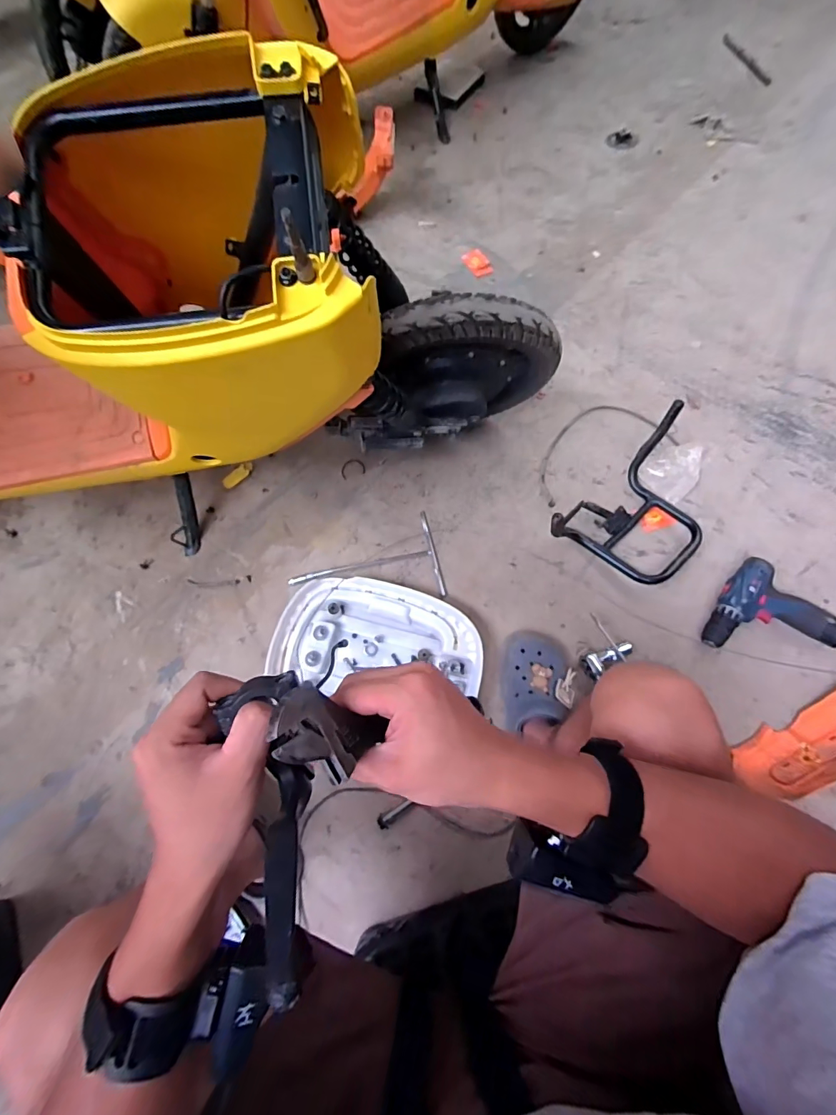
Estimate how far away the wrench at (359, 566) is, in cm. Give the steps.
Edge pixels: (288, 585), (426, 515)
True size across the view ≈ 29.3 cm
Size in pixels = √((426 - 288)² + (585 - 515)²) = 155 px
Focal length ≈ 450 px
Depth = focal length · true size / size in pixels = 450 · 29.3 / 155 = 85.1 cm
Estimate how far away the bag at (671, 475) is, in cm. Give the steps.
Edge pixels: (700, 444), (665, 500)
True size across the view ≈ 13.1 cm
Size in pixels = √((700 - 665)² + (500 - 444)²) = 66 px
Depth = focal length · true size / size in pixels = 450 · 13.1 / 66 = 89.3 cm
